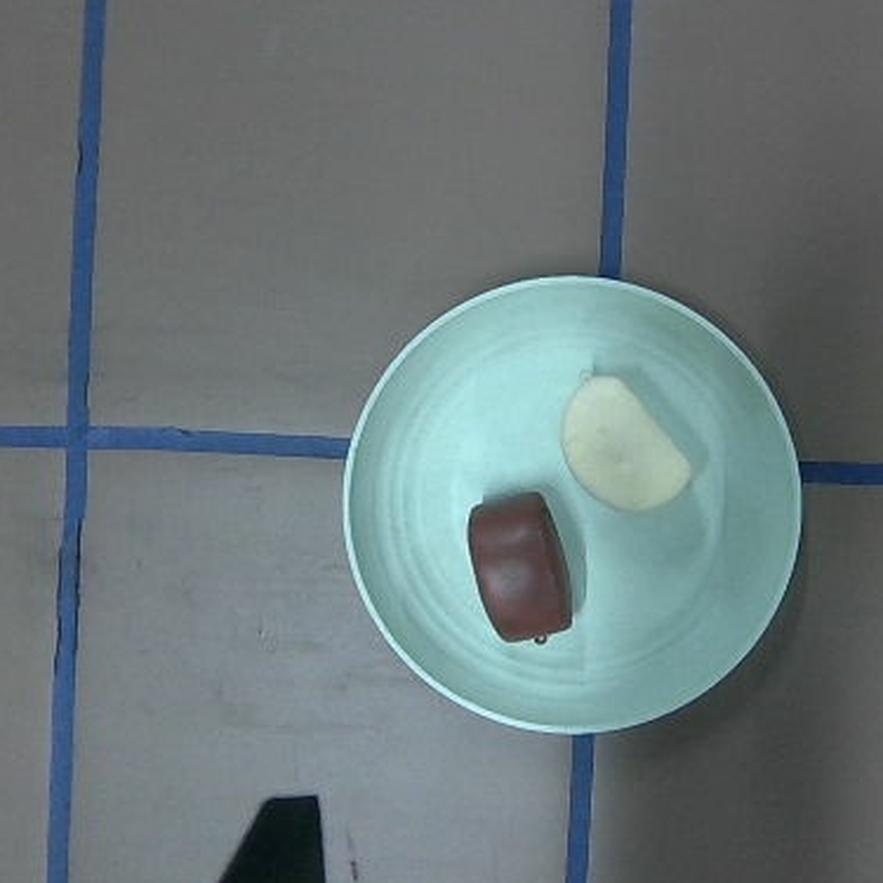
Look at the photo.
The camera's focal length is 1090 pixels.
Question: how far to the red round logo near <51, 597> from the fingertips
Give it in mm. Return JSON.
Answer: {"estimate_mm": null}

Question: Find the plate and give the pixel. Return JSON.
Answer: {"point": [465, 425]}

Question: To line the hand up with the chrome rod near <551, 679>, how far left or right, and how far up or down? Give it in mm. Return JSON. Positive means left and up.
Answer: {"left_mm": null, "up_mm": null}

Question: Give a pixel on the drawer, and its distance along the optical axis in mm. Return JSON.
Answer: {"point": null, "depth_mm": null}

